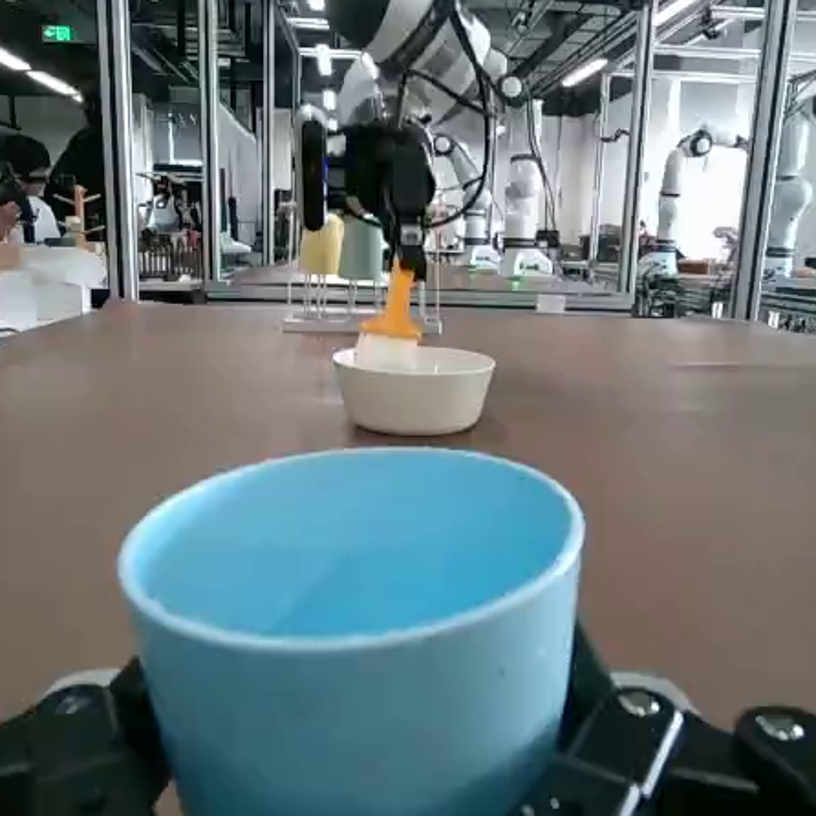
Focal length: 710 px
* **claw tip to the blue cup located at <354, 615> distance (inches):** 0.5
